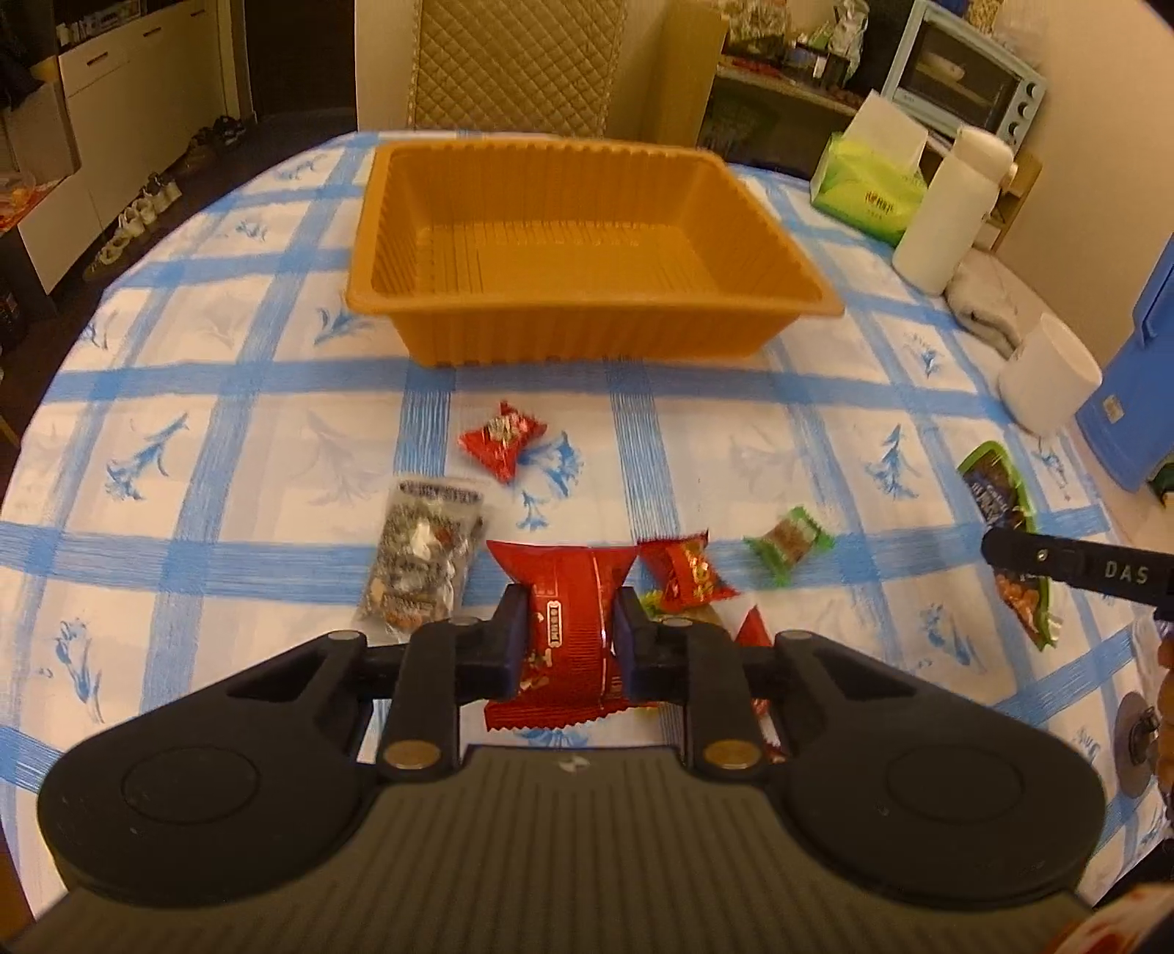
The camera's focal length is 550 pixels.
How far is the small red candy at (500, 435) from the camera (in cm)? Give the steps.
Actual size: about 3.2 cm
Opposite edges: (481, 465), (517, 409)
Size in the image = sqrt((517 - 481)^2 + (465 - 409)^2) = 67 px
Depth = focal length * actual size / size in the image = 550 * 3.2 / 67 = 26.3 cm
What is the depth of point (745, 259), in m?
0.363
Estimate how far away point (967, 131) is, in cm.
34.1
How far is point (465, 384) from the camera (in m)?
0.297
